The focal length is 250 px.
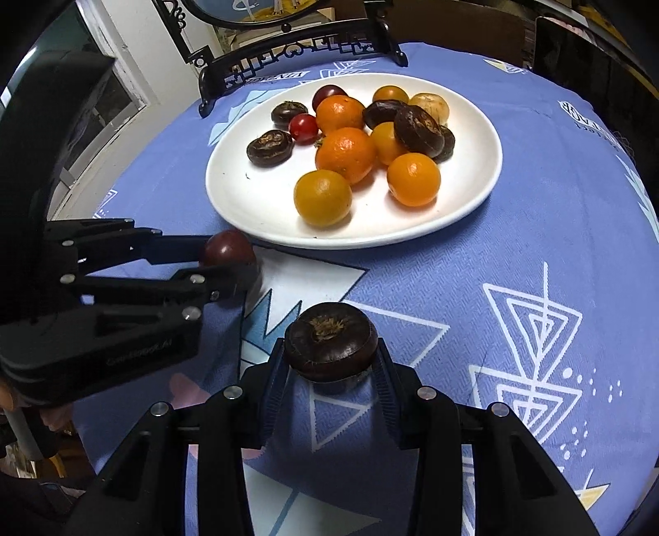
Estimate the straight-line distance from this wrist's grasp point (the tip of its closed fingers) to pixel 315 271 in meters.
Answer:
0.06

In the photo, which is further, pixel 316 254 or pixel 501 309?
pixel 316 254

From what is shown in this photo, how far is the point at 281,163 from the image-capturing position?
21.2 centimetres

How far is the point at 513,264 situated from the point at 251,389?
0.551 feet

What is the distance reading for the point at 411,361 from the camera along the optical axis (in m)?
0.13

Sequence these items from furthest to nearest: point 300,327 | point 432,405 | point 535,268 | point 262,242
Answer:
point 262,242
point 535,268
point 300,327
point 432,405

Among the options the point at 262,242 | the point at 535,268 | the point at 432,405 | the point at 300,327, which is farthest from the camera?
the point at 262,242

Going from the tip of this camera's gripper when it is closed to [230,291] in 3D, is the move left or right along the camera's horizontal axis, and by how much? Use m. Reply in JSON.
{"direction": "left", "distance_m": 0.055}

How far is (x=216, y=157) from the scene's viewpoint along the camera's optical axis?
19.9cm

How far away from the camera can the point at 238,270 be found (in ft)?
0.44

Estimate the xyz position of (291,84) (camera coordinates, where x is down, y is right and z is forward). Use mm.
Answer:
(-327, -66, 326)

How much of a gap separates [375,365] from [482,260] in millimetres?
103

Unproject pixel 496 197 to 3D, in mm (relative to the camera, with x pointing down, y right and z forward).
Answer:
(-65, 130, 161)

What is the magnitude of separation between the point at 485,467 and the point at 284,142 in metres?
0.25

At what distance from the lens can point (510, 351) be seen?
0.12 meters

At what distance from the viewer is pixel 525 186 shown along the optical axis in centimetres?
16.0

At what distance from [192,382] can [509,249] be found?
23.6cm

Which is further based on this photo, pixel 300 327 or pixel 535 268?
pixel 535 268

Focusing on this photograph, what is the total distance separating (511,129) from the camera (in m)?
0.19

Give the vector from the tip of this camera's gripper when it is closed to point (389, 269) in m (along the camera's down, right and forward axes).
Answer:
(-0.043, 0.035, 0.025)

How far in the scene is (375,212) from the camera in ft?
0.55

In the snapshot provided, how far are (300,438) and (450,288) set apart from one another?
0.406 feet

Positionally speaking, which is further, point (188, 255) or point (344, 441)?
point (188, 255)

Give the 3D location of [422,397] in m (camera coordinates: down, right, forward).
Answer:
(0.038, 0.030, 0.072)

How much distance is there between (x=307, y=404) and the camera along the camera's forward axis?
0.426ft

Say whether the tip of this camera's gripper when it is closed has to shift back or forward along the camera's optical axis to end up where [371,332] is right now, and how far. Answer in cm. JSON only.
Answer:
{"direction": "back", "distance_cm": 2.2}

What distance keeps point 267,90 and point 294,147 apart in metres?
0.24
